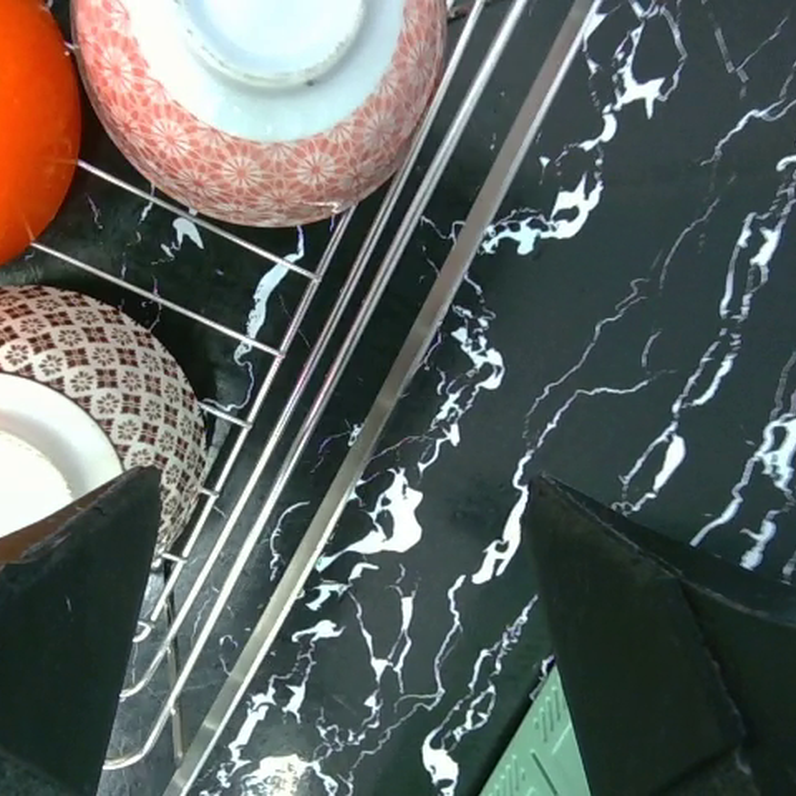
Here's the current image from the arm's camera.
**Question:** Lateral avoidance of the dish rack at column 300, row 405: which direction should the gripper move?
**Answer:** Right

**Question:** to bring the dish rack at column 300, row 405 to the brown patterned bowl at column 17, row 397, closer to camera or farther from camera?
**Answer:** Closer

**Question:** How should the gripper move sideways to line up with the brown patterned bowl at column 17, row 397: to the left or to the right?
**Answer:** Left

